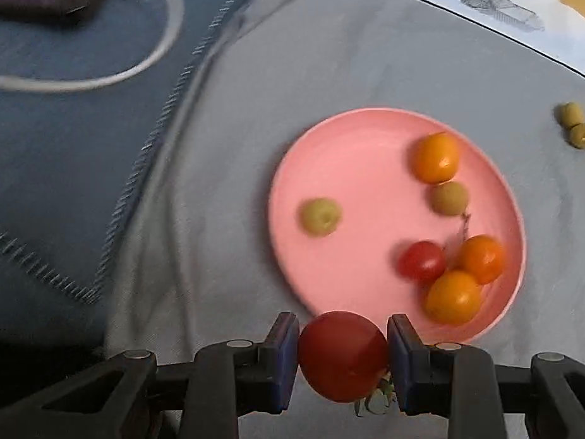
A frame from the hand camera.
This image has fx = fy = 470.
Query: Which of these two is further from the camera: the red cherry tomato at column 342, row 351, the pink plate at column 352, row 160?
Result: the pink plate
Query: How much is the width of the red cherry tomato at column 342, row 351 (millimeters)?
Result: 29 mm
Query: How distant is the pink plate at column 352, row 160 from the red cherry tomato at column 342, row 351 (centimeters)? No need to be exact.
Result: 24 cm
